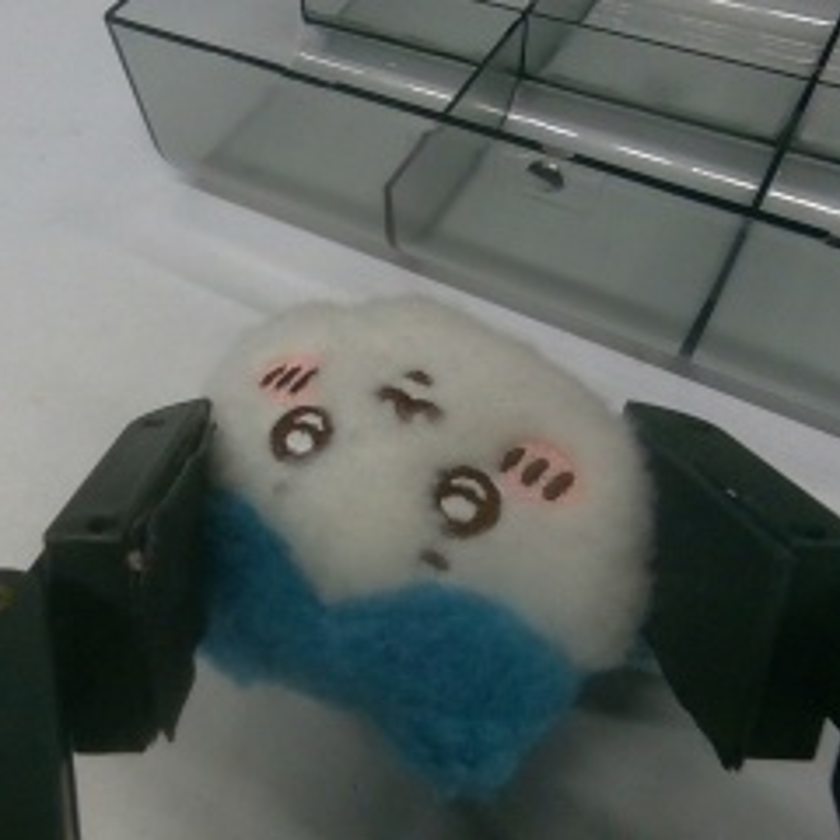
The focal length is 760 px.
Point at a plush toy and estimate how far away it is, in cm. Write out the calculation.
Position in the image: (428, 516)
Endpoints: (215, 416), (625, 651)
Size in pixels = √((625 - 215)² + (651 - 416)²) = 473 px
Physical size ≈ 4.9 cm
Depth = focal length · physical size / size in pixels = 760 · 4.9 / 473 = 7.9 cm
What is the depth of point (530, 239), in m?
0.131
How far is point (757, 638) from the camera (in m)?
0.067
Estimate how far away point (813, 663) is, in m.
0.067
